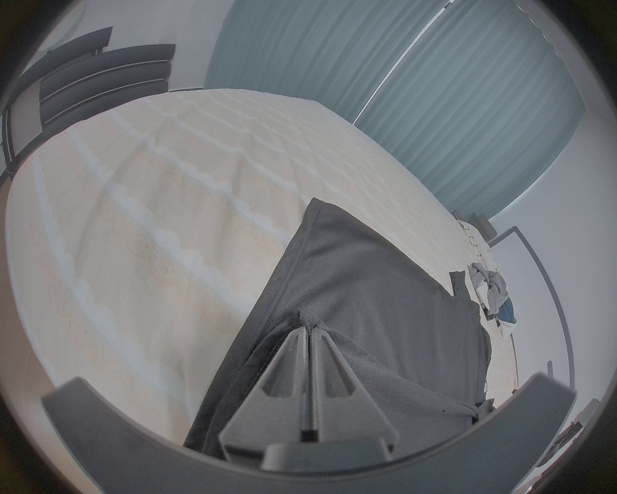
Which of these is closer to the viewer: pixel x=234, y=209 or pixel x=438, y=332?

pixel x=234, y=209

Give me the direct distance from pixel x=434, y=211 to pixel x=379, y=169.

42.5 centimetres

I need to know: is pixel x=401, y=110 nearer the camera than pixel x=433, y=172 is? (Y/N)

Y

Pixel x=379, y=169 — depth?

51.3 centimetres

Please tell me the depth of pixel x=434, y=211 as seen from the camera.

68.3 centimetres

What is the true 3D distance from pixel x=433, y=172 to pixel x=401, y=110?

60.0 centimetres

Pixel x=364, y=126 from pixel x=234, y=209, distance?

149.1 centimetres

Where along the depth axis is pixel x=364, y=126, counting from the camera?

115.2 centimetres

